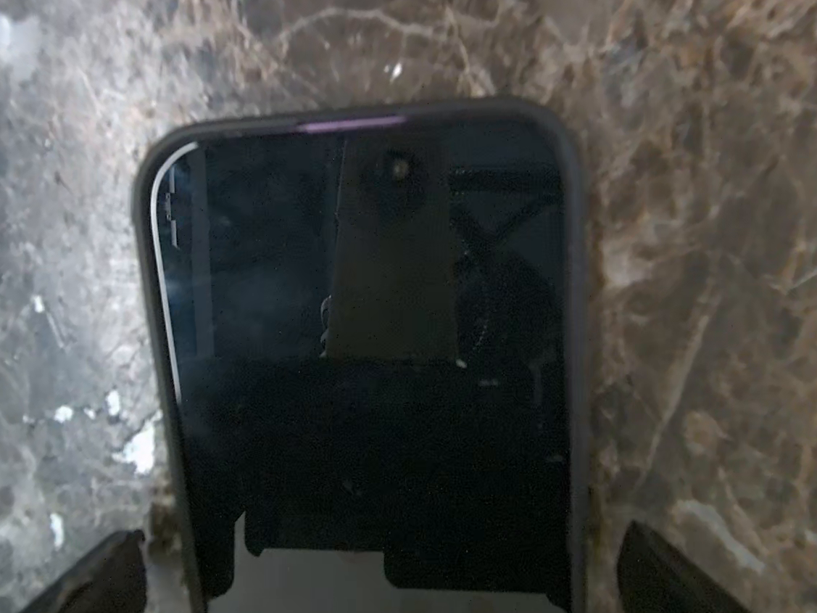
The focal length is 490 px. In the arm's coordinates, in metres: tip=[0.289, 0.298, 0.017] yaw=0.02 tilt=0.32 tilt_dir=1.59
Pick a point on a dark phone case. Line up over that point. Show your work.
Dark phone case: pixel (578, 297)
Going straight down, the gripper lands at: (374, 553)
Offset right in the picture ~ 0.035 m
Offset up in the picture ~ 0.048 m
Picture right, in the arm's axes = (cos(yaw), sin(yaw)) = (cos(0.02), sin(0.02)) = (1.000, 0.020)
Picture up, in the arm's axes = (-sin(yaw), cos(yaw)) = (-0.020, 1.000)
Move = offset right * picture right + offset up * picture up = 0.035 * (1.000, 0.020) + 0.048 * (-0.020, 1.000) = (0.034, 0.049) m
Target = tip + move = (0.289, 0.298) + (0.034, 0.049) = (0.323, 0.347) m
Length of the move = sqrt(0.034**2 + 0.049**2) = 0.060 m
Lined up before moving (within 0.02 m)? 0.060 >= 0.02, so no
